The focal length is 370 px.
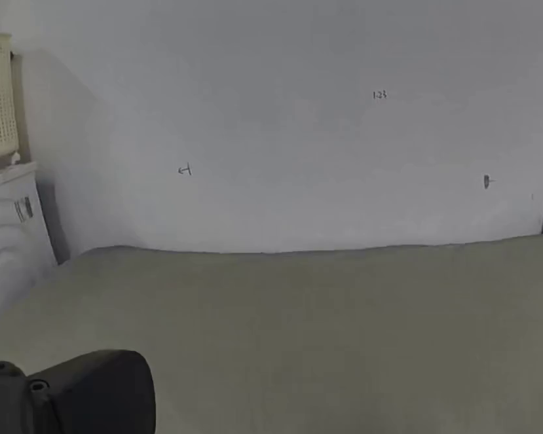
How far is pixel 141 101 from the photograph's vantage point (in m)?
1.181

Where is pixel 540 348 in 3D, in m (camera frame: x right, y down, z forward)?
(0.478, 0.262, 0.536)

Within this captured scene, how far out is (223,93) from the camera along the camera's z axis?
111.2cm

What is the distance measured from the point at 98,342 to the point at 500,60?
1.317 meters

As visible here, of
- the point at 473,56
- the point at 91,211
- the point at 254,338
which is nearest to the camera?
the point at 254,338

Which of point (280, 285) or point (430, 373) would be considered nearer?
point (430, 373)

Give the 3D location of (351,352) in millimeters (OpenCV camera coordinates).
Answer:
(141, 259, 667)

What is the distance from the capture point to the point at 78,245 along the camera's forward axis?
144.8cm

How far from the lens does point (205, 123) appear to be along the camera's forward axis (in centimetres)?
115.8

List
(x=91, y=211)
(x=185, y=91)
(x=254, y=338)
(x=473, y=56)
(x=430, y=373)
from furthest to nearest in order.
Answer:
(x=91, y=211)
(x=185, y=91)
(x=473, y=56)
(x=254, y=338)
(x=430, y=373)

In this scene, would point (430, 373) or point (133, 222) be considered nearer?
point (430, 373)

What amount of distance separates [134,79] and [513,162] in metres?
1.275

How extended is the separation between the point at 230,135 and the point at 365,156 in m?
0.425

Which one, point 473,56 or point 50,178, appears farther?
point 50,178

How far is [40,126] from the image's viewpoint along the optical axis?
1.312 metres

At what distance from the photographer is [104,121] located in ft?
4.059

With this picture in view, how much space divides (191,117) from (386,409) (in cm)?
98.9

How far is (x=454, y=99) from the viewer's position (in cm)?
97.2

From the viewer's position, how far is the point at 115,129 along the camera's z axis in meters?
1.237

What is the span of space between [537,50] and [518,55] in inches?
2.84

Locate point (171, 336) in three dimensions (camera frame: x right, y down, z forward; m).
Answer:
(-0.226, 0.258, 0.786)

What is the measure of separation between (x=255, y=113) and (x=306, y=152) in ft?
0.646

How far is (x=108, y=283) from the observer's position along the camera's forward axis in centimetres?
104.6
